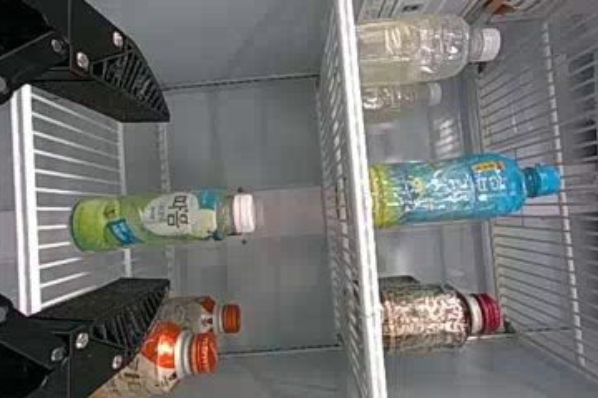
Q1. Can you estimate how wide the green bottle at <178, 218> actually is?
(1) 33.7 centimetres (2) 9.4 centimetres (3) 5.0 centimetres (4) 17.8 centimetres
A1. 3

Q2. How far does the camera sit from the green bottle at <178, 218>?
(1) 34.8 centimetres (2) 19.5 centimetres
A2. 1

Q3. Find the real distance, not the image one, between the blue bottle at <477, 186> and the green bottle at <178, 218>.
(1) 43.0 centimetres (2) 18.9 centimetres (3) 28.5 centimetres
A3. 3

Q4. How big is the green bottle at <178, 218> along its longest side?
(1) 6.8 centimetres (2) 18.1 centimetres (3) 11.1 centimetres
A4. 2

